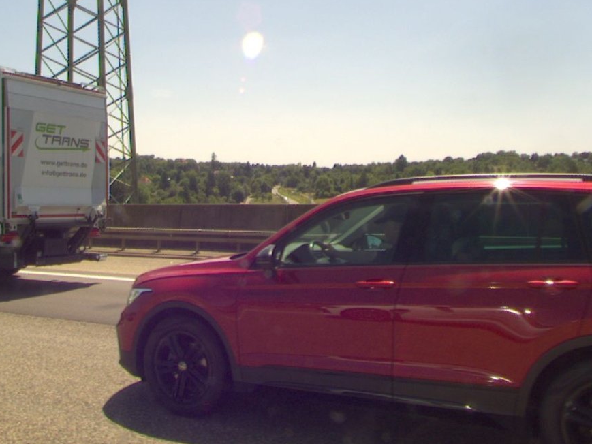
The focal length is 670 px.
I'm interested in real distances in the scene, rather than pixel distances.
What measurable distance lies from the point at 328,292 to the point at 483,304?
0.92 metres

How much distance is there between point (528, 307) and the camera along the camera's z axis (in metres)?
3.74

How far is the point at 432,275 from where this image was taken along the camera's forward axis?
398cm

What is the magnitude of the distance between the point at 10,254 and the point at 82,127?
2.67 meters

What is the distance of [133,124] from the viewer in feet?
182

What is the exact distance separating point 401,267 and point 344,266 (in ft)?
1.11

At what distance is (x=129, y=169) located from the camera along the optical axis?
55471 millimetres

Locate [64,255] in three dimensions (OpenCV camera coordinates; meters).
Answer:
(-4.26, 0.60, 11.93)

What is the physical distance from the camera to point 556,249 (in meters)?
3.81

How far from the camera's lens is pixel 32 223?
1090cm

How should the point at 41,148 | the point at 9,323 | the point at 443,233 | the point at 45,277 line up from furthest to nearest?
1. the point at 45,277
2. the point at 41,148
3. the point at 9,323
4. the point at 443,233

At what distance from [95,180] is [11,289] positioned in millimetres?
2485

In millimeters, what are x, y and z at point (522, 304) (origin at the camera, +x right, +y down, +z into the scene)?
(1200, 422, 3755)

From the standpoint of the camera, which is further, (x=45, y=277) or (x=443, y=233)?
(x=45, y=277)

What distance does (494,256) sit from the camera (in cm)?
389

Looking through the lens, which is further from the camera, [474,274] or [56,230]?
[56,230]

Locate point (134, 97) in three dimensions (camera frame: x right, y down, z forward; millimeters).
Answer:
(-13842, -10278, 55709)

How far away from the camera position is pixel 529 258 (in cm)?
383

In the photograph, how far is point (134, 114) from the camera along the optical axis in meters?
55.5

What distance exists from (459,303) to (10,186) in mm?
8809

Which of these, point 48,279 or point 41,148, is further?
point 48,279

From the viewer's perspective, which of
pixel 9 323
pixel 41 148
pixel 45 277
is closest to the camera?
pixel 9 323

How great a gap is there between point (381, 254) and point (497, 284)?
1.05 metres
